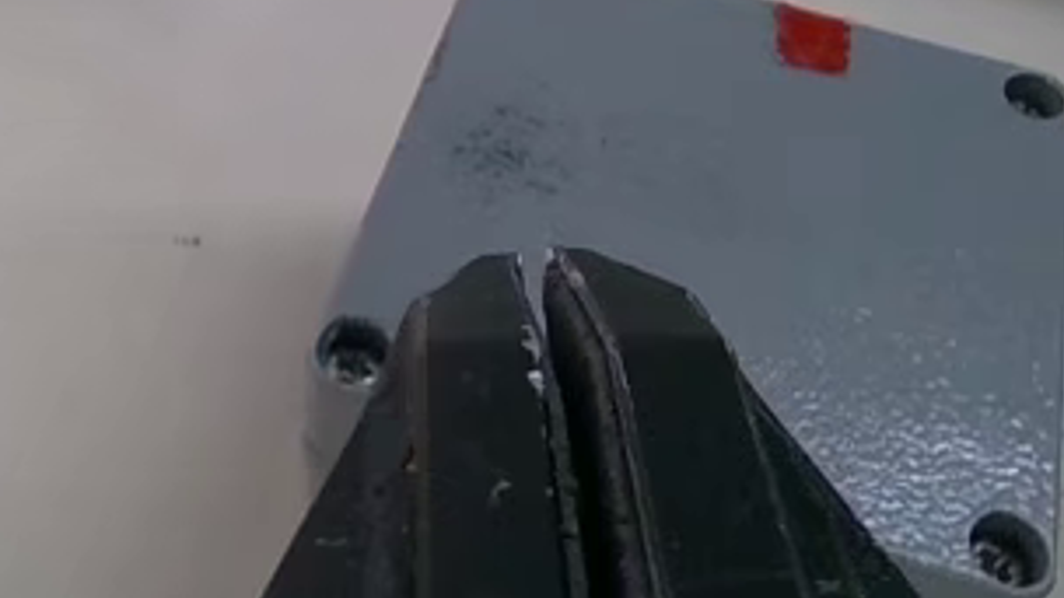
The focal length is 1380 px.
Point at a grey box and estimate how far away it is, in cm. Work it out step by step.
Position in the image: (848, 187)
Opposite edges: (379, 183), (1063, 386)
Size in the image = sqrt((1063 - 379)^2 + (386 - 183)^2) = 713 px
Real size ≈ 7.3 cm
Depth = focal length * real size / size in the image = 1380 * 7.3 / 713 = 14.1 cm
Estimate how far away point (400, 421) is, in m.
0.07
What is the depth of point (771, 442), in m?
0.07
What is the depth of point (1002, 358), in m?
0.14
